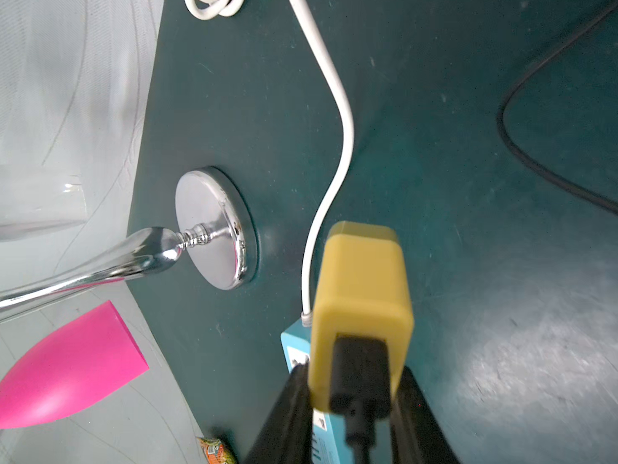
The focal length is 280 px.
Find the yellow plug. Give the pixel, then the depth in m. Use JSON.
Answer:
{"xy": [360, 290], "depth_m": 0.078}

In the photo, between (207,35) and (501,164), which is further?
(207,35)

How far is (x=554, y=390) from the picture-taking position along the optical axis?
0.158 meters

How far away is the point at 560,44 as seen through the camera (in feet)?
0.383

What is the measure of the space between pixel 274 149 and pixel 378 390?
238mm

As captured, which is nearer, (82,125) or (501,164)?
(501,164)

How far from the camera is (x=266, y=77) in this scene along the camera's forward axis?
0.839 feet

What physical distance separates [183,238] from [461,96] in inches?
12.19

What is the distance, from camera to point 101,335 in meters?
0.304

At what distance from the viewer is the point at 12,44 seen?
0.331m

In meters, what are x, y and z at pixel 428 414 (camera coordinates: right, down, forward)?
(0.029, 0.041, 0.066)

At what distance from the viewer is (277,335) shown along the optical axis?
363mm

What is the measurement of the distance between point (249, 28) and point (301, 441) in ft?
0.939

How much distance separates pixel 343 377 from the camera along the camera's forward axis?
2.76 inches

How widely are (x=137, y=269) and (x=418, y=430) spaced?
31.4 cm

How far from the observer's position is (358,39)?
185 mm

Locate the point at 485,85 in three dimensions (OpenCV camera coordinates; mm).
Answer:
(97, -74, 142)

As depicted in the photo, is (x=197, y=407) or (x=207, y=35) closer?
(x=207, y=35)
